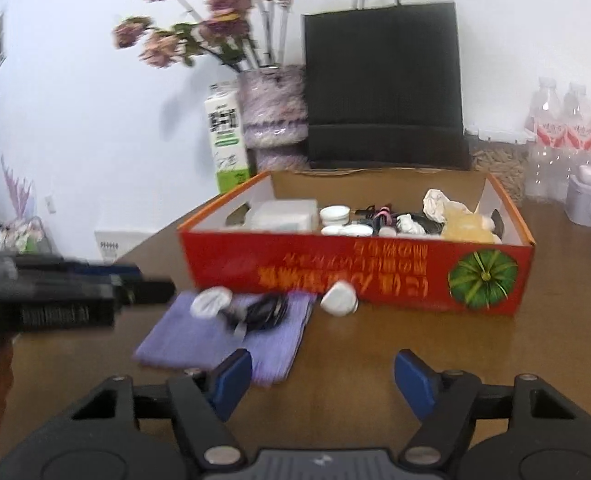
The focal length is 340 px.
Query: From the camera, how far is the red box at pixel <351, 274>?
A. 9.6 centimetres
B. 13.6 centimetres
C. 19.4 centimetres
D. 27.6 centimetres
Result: D
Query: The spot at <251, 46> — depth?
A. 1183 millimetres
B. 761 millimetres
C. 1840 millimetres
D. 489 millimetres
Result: D
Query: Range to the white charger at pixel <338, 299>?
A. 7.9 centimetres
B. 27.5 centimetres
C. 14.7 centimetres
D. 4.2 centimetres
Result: B
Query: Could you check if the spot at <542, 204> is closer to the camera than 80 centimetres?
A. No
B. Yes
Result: B
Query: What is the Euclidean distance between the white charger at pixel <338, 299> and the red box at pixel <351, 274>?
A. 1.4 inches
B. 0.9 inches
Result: B
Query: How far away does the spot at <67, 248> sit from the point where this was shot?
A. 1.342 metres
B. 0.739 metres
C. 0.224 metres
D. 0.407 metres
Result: A
